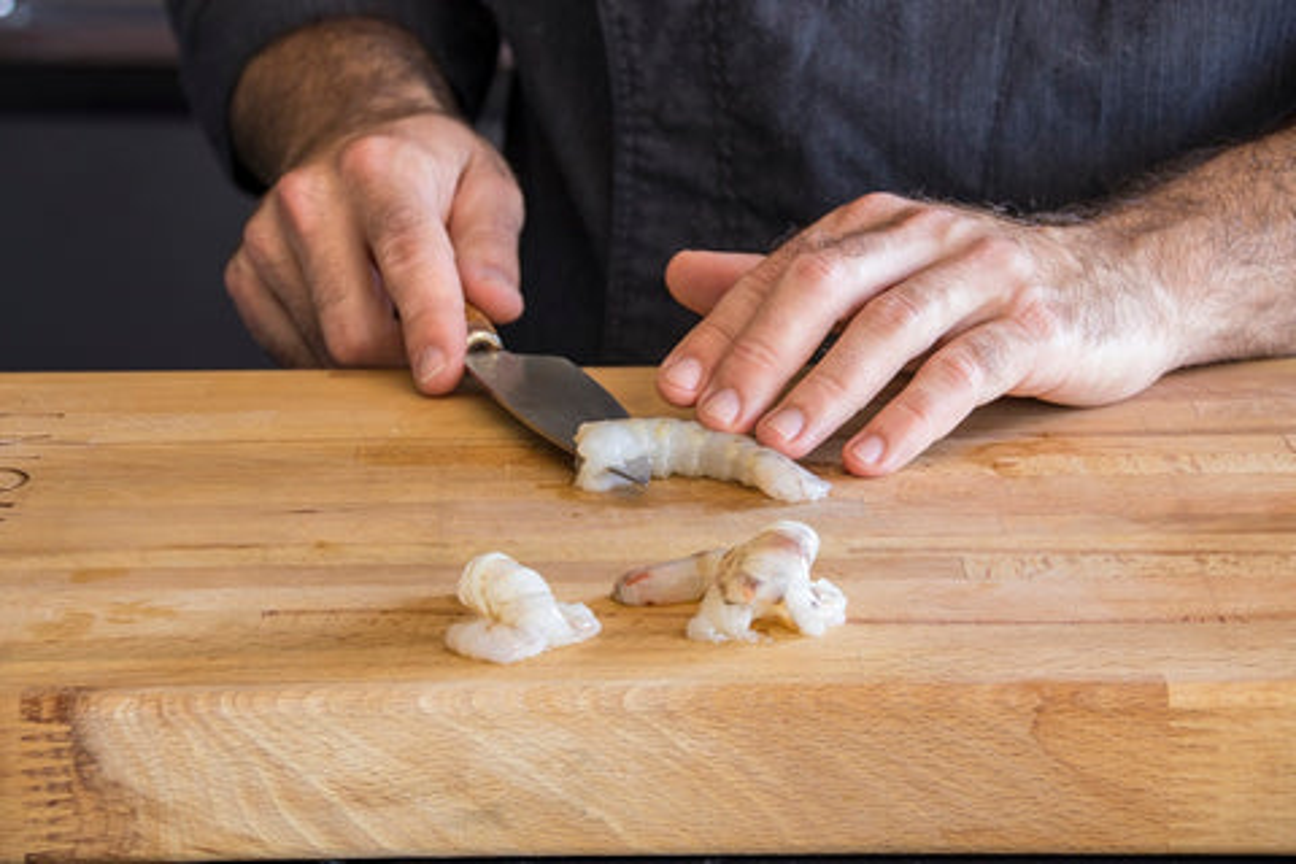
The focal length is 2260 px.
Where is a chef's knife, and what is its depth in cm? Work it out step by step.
Position in the image: (541, 390)
Opposite edges: (468, 336), (649, 468)
Size in the image = √((649 - 468)² + (468 - 336)²) = 224 px
True size ≈ 7.7 cm
Distance from the camera = focal length · true size / size in the image = 2260 · 7.7 / 224 = 77.7 cm
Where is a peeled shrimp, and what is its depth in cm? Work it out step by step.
Position in the image: (687, 457)
Opposite edges: (576, 441), (830, 484)
Size in the image = √((830 - 576)² + (484 - 441)²) = 258 px
True size ≈ 8.3 cm
Distance from the camera = focal length · true size / size in the image = 2260 · 8.3 / 258 = 72.7 cm
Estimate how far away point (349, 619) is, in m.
0.657
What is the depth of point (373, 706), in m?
0.618
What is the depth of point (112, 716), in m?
0.616
